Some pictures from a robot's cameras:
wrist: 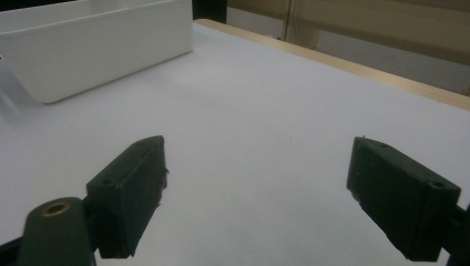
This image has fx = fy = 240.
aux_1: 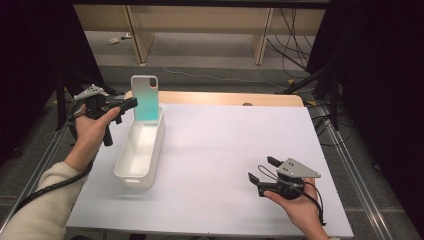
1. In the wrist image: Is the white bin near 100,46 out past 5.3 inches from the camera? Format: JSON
{"result": true}
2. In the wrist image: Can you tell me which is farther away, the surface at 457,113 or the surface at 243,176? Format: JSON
{"result": "surface at 457,113"}
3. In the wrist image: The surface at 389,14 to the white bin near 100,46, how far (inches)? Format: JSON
{"result_in": 62.2}
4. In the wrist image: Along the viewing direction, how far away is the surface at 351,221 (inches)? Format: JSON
{"result_in": 7.8}
